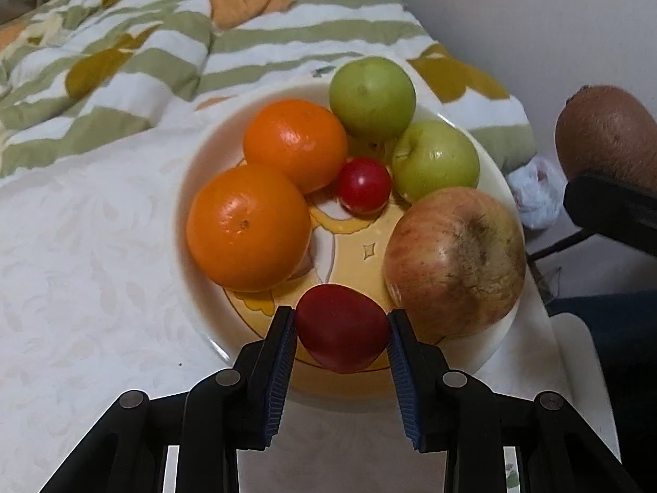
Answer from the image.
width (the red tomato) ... 0.034m
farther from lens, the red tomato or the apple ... the apple
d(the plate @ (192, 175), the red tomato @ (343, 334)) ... 0.118m
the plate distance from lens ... 0.162m
